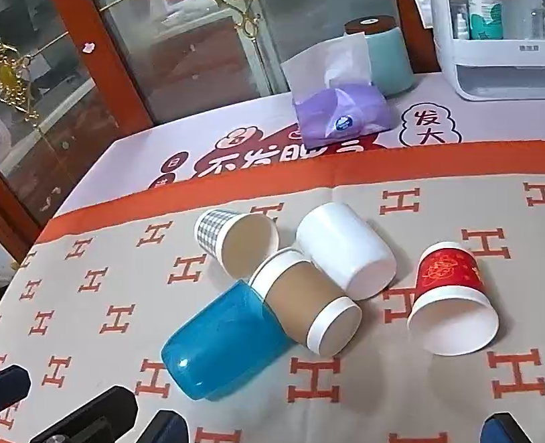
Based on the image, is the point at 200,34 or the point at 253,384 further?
the point at 200,34

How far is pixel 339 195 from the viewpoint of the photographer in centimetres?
52.6

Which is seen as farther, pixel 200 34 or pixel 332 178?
pixel 200 34

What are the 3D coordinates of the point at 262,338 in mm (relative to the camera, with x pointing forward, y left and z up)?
(349, 9, -101)

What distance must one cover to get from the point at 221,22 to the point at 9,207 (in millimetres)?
1032

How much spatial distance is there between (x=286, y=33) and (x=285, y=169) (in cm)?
39.0

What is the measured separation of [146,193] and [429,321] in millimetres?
555

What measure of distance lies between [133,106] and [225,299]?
762 mm

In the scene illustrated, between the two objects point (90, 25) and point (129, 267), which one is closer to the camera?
point (129, 267)

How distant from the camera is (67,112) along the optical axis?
5.899 feet

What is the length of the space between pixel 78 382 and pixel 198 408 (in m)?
0.19

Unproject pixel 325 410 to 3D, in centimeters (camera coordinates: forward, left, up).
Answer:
(31.5, -4.2, -15.6)

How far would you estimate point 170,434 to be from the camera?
101mm

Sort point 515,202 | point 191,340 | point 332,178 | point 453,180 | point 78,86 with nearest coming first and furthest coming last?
point 191,340 → point 515,202 → point 453,180 → point 332,178 → point 78,86

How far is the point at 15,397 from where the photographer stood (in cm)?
18.1

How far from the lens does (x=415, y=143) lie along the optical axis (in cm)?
57.0

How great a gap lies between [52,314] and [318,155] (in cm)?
47.2

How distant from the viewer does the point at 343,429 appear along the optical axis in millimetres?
297

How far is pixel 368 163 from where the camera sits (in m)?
0.56

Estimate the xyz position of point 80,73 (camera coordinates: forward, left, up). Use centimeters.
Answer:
(193.5, 103.2, 83.1)

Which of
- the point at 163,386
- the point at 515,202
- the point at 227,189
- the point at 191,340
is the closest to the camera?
the point at 191,340

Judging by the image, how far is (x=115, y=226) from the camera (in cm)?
67.3

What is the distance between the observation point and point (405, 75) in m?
0.69
